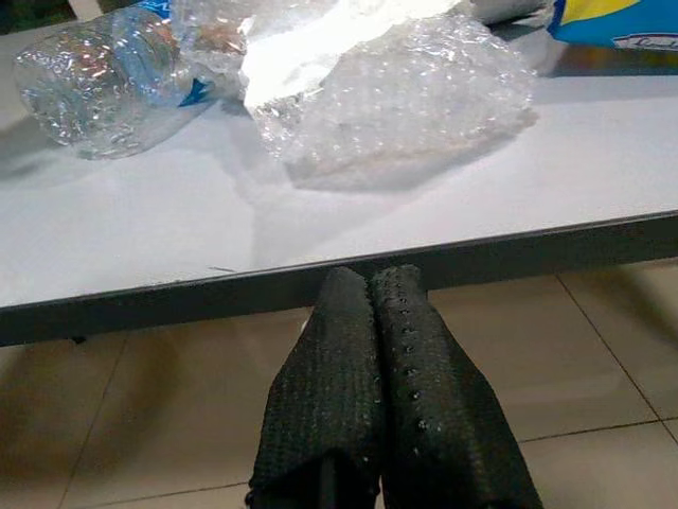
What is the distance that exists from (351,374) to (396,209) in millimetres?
100

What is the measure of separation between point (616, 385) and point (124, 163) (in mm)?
966

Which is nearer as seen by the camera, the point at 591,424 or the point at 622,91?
the point at 622,91

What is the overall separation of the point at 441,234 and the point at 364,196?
33mm

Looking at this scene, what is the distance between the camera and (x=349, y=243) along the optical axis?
0.483ft

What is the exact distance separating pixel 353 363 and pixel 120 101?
0.20 m

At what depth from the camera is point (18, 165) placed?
22.1cm

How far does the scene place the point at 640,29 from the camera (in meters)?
0.17

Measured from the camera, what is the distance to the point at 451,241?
140 millimetres

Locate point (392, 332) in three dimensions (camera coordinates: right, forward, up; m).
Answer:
(0.009, 0.070, -0.013)

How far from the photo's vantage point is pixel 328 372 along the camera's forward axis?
0.06 meters

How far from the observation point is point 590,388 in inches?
33.73

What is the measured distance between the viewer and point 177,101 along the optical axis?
0.22 meters

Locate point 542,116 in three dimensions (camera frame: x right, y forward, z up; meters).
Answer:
(0.085, 0.178, 0.056)

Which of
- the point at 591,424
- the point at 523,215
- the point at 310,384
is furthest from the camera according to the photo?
the point at 591,424

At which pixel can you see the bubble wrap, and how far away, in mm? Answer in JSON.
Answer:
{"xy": [403, 95], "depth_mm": 154}

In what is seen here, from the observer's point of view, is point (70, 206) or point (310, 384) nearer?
point (310, 384)

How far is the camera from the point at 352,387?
60mm
